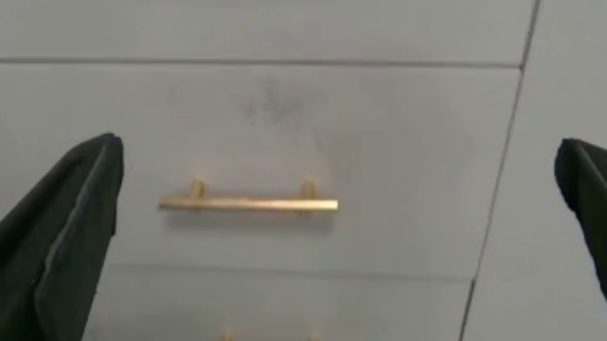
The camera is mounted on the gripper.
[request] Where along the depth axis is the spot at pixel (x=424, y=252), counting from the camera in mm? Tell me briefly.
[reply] From the lens, the spot at pixel (x=424, y=252) is about 555 mm away.
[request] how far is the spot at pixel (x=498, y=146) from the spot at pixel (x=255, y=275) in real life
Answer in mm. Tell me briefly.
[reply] Between the spot at pixel (x=255, y=275) and the spot at pixel (x=498, y=146), the distance is 271 mm.
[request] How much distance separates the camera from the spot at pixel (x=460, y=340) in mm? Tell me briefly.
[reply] The distance from the camera to the spot at pixel (x=460, y=340) is 654 mm.
